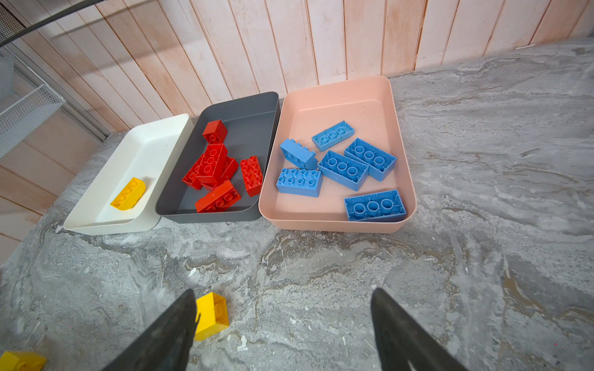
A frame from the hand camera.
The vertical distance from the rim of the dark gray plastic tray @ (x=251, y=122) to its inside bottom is 3.8 centimeters.
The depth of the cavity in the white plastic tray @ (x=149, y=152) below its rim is 3.9 centimeters.
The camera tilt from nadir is 38°.
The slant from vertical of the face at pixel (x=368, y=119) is 89°.
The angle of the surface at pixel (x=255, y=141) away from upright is 90°.
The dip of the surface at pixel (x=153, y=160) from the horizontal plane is 1°.
